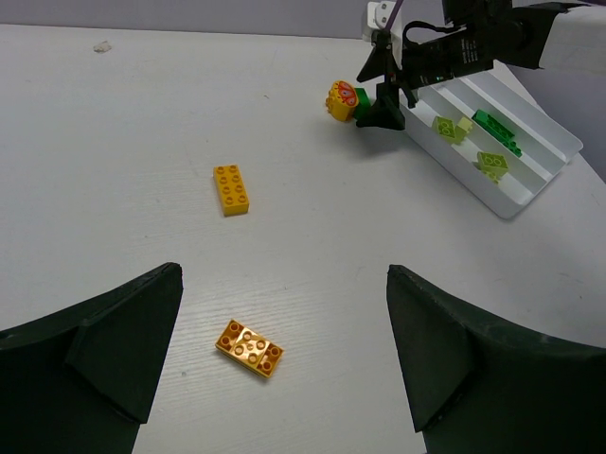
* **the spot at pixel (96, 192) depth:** 44.6 cm
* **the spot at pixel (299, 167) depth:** 53.5 cm
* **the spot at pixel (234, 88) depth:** 59.2 cm
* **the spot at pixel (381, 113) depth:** 54.7 cm
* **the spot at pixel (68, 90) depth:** 51.6 cm
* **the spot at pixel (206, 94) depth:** 57.2 cm
